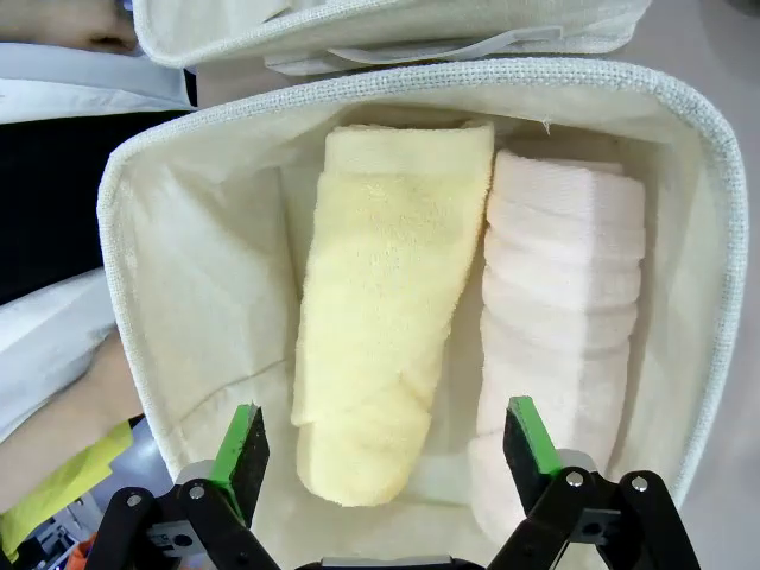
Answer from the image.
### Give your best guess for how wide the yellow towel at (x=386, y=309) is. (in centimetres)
7.4

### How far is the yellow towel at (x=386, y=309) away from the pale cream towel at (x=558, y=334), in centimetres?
7.9

